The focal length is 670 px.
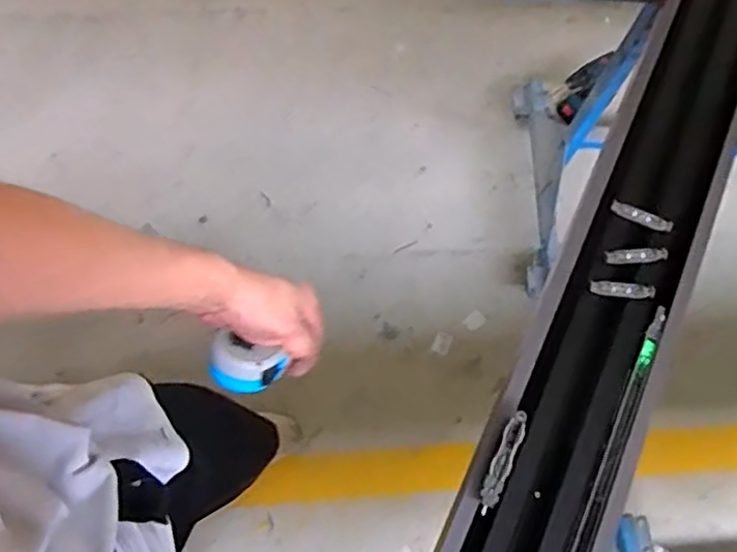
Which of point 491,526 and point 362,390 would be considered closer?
point 491,526

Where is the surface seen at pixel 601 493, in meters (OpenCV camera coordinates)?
(0.217, 0.203, 0.624)

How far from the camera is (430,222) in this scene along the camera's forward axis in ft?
5.64

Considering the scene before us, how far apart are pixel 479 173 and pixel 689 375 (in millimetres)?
725

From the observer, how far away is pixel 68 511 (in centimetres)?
43.2

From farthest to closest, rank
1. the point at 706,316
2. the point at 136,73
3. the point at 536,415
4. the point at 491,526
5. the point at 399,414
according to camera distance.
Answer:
the point at 136,73 → the point at 706,316 → the point at 399,414 → the point at 536,415 → the point at 491,526

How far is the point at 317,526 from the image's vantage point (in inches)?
55.81

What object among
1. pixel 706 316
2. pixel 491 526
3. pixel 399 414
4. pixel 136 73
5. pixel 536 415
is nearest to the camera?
pixel 491 526

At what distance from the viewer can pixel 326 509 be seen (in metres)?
1.42

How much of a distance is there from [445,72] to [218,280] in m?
1.49

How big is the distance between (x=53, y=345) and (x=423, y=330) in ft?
2.77

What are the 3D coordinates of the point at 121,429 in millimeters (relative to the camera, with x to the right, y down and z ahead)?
(-216, 134, 586)

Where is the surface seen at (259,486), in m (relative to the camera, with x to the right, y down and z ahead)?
(-0.232, 0.448, 1.426)

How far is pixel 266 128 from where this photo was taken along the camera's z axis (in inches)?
71.45

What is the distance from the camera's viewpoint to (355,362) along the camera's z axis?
1.57m

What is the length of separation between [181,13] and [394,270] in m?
1.03

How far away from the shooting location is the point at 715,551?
4.801ft

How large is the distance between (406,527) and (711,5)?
3.548 feet

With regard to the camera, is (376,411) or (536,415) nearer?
(536,415)

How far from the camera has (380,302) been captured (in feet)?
5.32

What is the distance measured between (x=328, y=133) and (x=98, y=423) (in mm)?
1355

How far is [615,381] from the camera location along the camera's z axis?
0.66m

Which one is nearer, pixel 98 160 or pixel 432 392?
pixel 432 392
